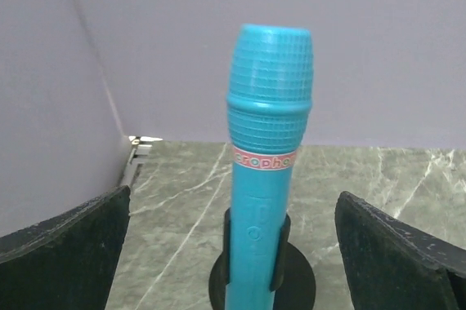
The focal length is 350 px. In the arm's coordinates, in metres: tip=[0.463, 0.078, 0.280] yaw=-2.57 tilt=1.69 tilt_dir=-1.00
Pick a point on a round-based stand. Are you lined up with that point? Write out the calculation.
Round-based stand: pixel (293, 302)
Where the gripper would land, going straight down: (244, 296)
Error right in the picture ~ 0.042 m
Error up in the picture ~ 0.060 m
Picture right, in the arm's axes = (cos(yaw), sin(yaw)) = (cos(-2.57), sin(-2.57)) = (-0.841, -0.541)
Picture up, in the arm's axes = (-sin(yaw), cos(yaw)) = (0.541, -0.841)
Move = error right * picture right + error up * picture up = 0.042 * (-0.841, -0.541) + 0.060 * (0.541, -0.841) = (-0.003, -0.073) m
Goal = tip + move = (0.463, 0.078) + (-0.003, -0.073) = (0.460, 0.005) m
Distance to move = sqrt((-0.003)**2 + (-0.073)**2) = 0.073 m
Lined up (within 0.02 m)? 0.073 >= 0.02, so no
